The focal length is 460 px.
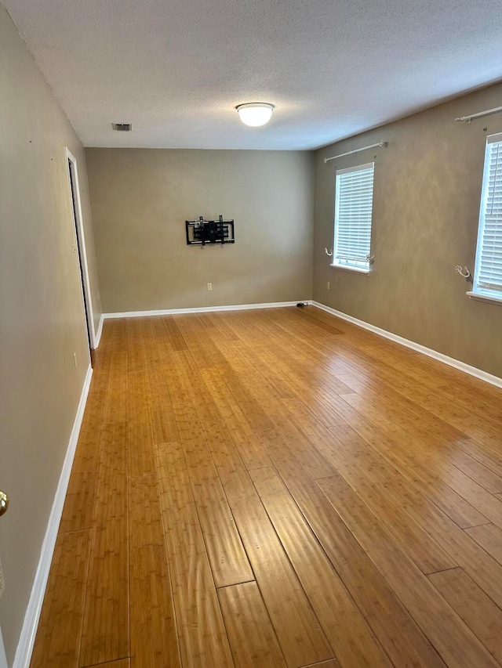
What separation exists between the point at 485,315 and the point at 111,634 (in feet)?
11.9

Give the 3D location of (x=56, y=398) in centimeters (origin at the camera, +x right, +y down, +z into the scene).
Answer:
(-106, 35, 248)

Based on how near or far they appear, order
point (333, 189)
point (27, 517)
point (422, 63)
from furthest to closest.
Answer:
point (333, 189) > point (422, 63) > point (27, 517)

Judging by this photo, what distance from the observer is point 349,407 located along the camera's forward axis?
3467 millimetres

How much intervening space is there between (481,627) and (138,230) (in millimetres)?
6151

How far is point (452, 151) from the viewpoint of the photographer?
412 centimetres

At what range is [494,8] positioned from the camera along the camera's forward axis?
2.25 meters

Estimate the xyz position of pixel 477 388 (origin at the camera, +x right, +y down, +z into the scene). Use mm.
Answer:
(1866, 453, 3764)

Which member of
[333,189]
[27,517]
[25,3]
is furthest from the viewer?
[333,189]

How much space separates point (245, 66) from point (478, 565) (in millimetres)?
3085

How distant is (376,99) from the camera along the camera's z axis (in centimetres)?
398

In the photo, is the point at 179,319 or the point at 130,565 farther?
the point at 179,319

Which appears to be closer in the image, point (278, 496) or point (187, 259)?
point (278, 496)

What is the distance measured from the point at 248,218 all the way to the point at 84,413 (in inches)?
177

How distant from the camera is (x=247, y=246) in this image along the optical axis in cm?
715

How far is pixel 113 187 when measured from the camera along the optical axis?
21.1 ft

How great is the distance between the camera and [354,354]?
4.85m

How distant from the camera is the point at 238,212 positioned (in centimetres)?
699

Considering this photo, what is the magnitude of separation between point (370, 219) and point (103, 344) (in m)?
3.55

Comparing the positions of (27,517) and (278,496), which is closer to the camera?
(27,517)

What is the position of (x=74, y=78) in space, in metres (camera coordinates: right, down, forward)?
(-1.23, -1.78, 3.17)

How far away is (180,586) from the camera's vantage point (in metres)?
1.78

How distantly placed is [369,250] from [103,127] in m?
3.35
